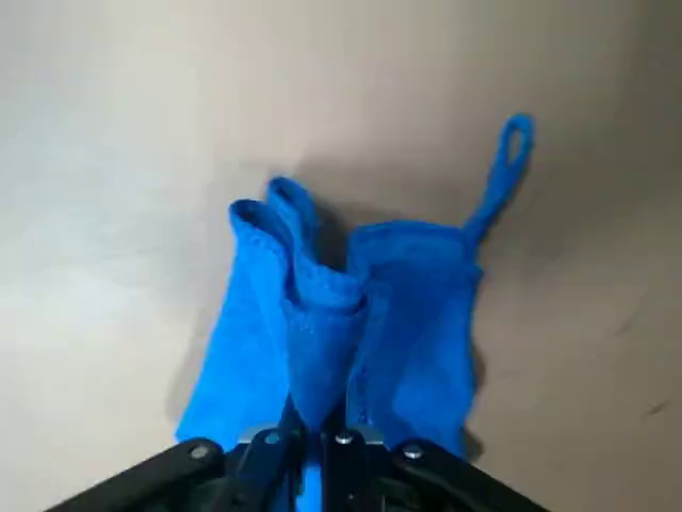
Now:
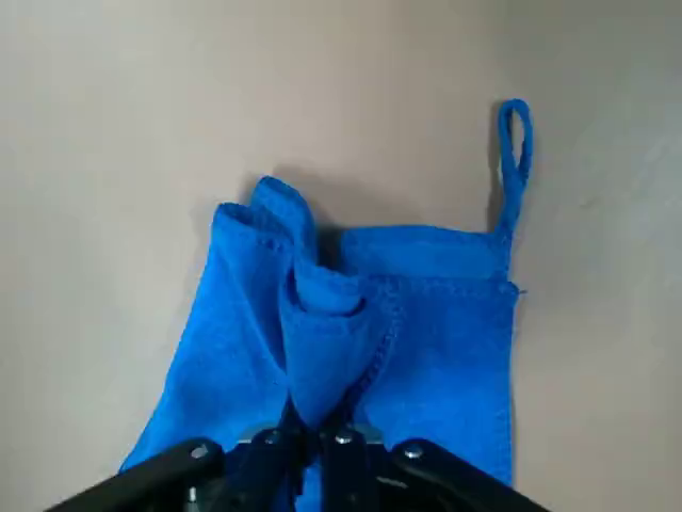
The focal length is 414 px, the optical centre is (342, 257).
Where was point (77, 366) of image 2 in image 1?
out of view
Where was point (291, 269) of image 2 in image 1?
moved
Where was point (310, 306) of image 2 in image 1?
moved
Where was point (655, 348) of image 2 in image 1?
out of view
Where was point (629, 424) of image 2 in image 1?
out of view
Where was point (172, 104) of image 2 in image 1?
out of view
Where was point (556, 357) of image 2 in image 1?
out of view
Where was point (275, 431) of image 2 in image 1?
on the gripper
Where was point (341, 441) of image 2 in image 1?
on the gripper
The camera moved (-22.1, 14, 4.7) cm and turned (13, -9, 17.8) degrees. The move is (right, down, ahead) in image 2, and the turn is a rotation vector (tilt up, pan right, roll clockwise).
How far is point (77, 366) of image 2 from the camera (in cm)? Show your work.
Match in image 1: out of view, so can't triangulate
Depth by eye ≈ 16.4 cm
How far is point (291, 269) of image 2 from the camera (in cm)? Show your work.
Match in image 1: it moved, so can't triangulate
Depth by eye ≈ 14.1 cm
